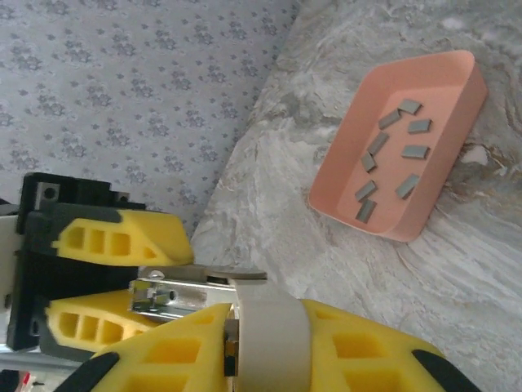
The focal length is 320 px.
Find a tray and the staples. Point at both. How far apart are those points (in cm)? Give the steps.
Tray: at (457, 73), depth: about 30.1 cm
Staples: at (414, 151), depth: about 32.1 cm
Difference across the image: about 7.9 cm
Depth difference = 32.1 - 30.1 = 2.0 cm
Straight-line distance = sqrt(difference across the image^2 + depth difference^2) = sqrt(7.9^2 + 2.0^2) = 8.1 cm
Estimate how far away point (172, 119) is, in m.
0.717
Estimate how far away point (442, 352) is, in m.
0.239
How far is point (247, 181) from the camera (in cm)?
61.5
